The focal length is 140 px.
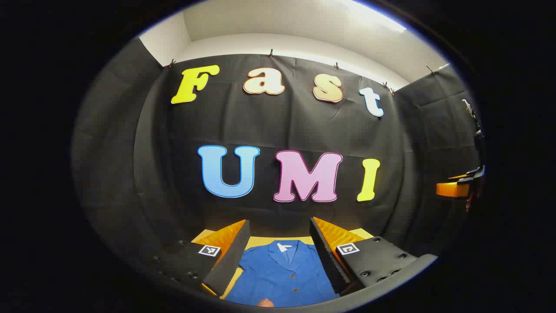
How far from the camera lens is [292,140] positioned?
670 mm

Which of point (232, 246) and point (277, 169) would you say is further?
point (277, 169)

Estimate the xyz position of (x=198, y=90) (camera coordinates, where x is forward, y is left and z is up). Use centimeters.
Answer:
(63.1, 47.7, 47.4)

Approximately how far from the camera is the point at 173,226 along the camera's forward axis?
61.5cm

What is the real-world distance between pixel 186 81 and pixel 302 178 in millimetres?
998

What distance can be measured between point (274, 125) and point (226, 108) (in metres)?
0.282

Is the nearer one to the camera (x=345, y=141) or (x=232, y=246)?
(x=232, y=246)

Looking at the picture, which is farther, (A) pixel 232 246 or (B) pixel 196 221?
(B) pixel 196 221

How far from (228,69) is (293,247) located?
1164mm

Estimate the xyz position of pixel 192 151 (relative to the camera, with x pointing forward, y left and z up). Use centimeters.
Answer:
(65.4, 46.8, 5.3)

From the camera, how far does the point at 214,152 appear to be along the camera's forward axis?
0.657 meters

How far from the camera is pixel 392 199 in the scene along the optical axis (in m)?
0.690

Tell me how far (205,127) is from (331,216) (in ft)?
2.955

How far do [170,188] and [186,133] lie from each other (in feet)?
1.308

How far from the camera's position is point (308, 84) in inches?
26.37

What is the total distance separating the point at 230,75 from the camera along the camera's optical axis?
2.126 feet

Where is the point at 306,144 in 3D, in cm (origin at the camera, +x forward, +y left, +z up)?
(67.5, -13.8, 8.5)

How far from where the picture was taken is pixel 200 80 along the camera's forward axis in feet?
2.056

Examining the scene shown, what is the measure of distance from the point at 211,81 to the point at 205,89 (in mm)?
68

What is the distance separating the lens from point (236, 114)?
65.5 cm

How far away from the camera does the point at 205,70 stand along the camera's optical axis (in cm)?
62.6
